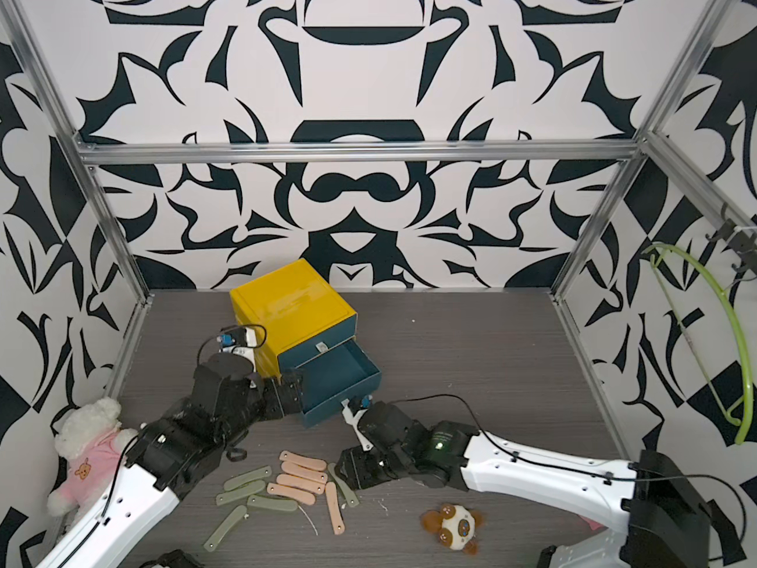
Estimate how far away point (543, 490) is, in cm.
49.3
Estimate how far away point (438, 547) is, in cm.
81.1
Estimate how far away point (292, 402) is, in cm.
65.0
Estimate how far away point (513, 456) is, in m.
0.52
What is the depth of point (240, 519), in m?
0.84
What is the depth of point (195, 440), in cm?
51.2
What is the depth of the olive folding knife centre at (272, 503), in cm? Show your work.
Edges: (246, 499), (297, 507)
Physical size ~ 10.0 cm
Apparent size = sqrt((297 - 246)**2 + (507 - 499)**2) = 52 px
Focal length ~ 440 px
Distance from the camera = focal length * physical size / apparent size = 440 * 10.0 / 52 = 84.6 cm
